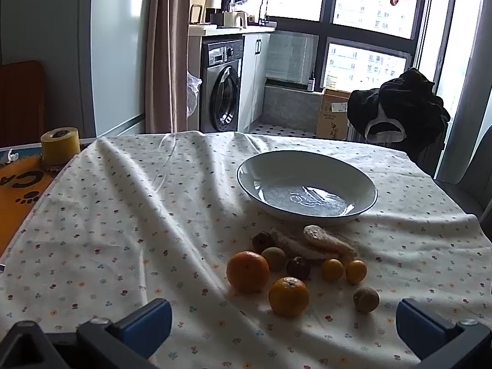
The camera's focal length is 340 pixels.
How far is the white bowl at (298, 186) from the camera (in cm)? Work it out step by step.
Real size ≈ 20.4 cm
Edges: (237, 174), (375, 201)
Size in pixels = sqrt((375 - 237)^2 + (201 - 174)^2) = 141 px
Depth = focal length * real size / size in pixels = 340 * 20.4 / 141 = 49.2 cm
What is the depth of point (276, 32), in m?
2.754
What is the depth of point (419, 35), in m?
2.411
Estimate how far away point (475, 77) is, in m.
1.209
